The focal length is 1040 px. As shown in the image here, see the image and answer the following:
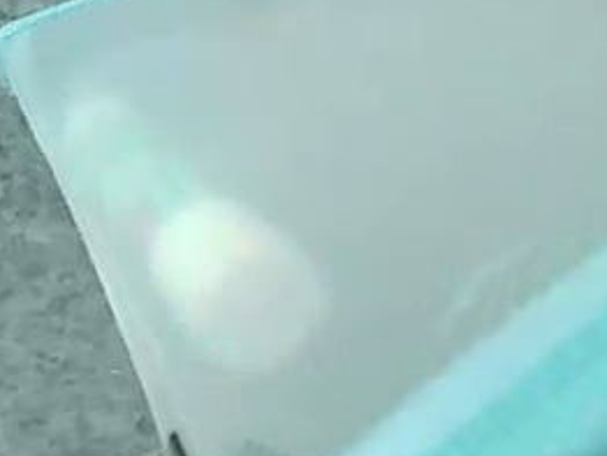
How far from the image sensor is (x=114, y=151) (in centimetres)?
23.7

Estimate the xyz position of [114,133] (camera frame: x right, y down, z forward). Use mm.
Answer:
(-43, -22, 242)

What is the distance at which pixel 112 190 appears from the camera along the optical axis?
0.757 ft

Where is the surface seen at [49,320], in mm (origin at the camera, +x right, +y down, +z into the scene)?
(-57, 21, 234)

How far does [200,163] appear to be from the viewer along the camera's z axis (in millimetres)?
227

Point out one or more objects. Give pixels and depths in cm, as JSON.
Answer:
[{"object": "translucent pouch", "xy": [501, 140], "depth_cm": 22.8}]

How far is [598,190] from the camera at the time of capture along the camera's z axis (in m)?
0.216

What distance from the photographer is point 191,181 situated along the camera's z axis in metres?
0.223

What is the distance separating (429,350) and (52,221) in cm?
10.7

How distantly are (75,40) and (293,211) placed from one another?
96 mm

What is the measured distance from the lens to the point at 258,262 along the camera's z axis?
0.204 meters

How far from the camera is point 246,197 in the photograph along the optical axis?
21.8cm

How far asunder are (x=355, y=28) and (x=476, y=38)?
1.15 inches

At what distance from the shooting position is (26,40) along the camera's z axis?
0.286 metres
